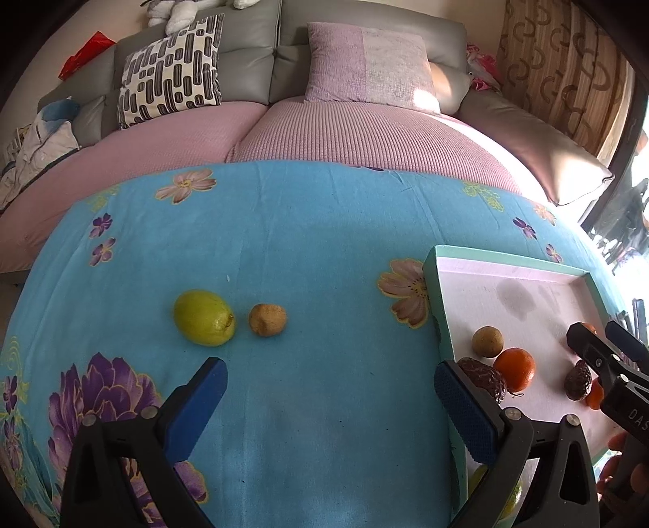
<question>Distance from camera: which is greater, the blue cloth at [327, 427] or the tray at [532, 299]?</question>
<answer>The tray.</answer>
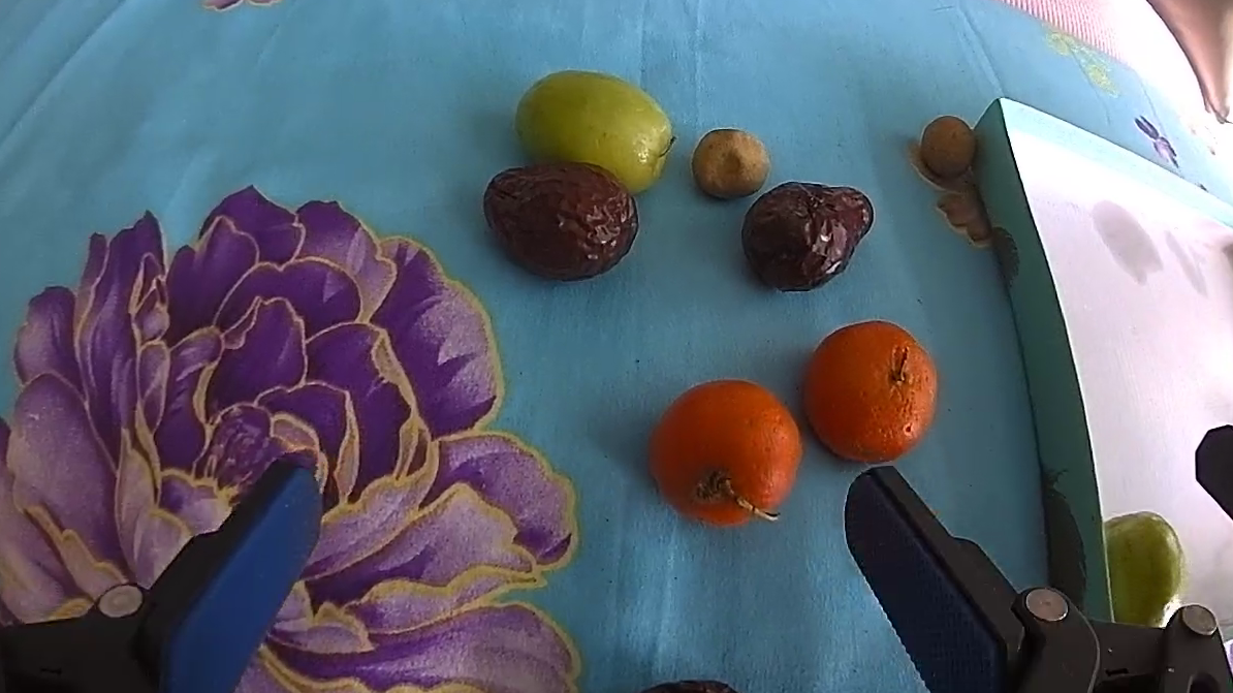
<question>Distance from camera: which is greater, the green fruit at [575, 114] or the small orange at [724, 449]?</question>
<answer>The green fruit.</answer>
